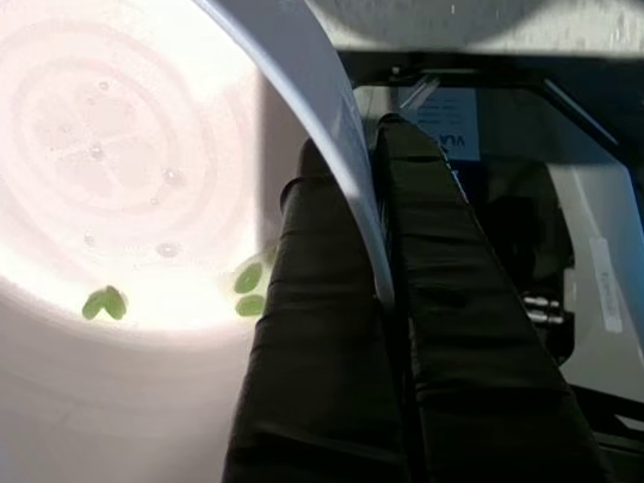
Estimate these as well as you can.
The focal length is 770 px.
the surface at column 193, row 252 range from camera (cm):
16.0
measured depth of the surface at column 155, row 401 (cm):
16.9
greater camera distance (the surface at column 47, row 271, the surface at column 428, row 48):
surface at column 428, row 48
the surface at column 84, row 419 observed depth (cm):
16.7
sensor-to-surface at column 131, row 267 distance (cm):
16.9
est. distance the surface at column 8, row 225 to the surface at column 155, row 401 (cm):
4.9
range to the surface at column 8, row 225 (cm):
16.6
